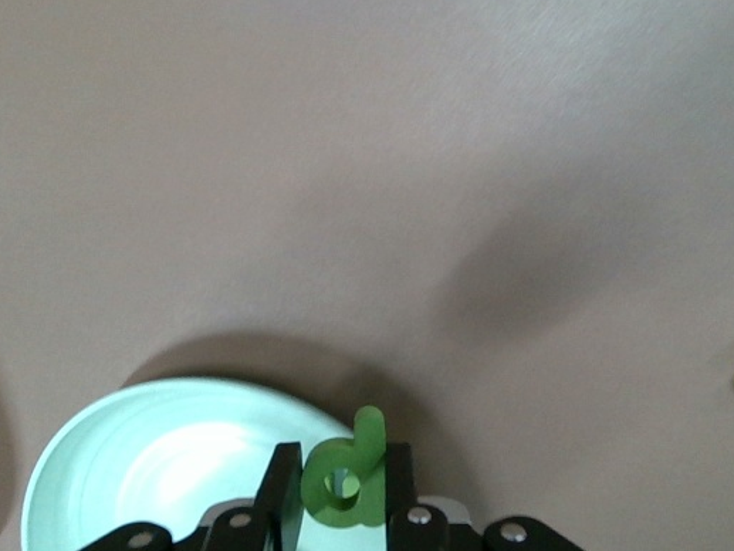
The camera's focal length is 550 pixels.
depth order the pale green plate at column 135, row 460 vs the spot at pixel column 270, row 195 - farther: the pale green plate at column 135, row 460
